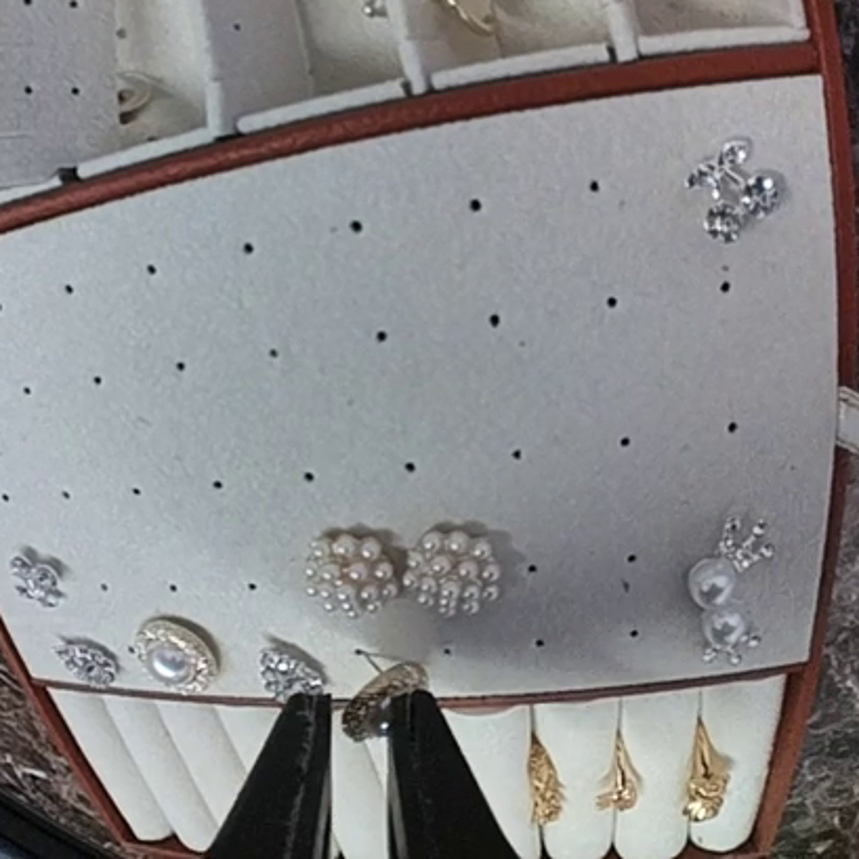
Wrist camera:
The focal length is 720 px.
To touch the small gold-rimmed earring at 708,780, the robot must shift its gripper 63 mm to the right, 27 mm down and 1 mm back.
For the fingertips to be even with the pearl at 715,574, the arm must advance 6 mm.
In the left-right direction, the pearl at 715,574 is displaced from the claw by 50 mm to the right.
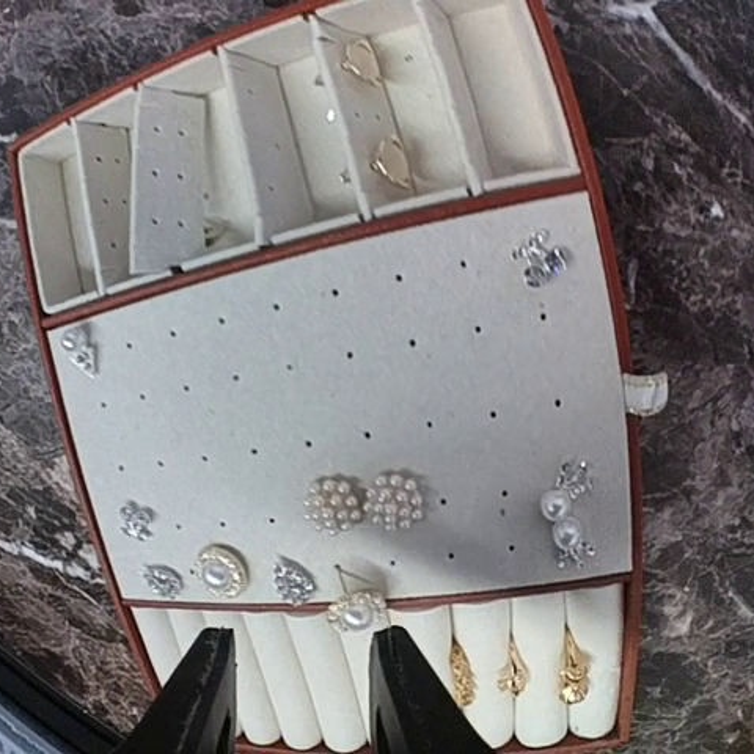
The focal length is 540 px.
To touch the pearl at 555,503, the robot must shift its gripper 55 mm to the right, 17 mm up and 22 mm forward.
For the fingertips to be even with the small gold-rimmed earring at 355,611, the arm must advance 29 mm.
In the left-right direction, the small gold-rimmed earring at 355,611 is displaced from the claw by 14 mm to the right.
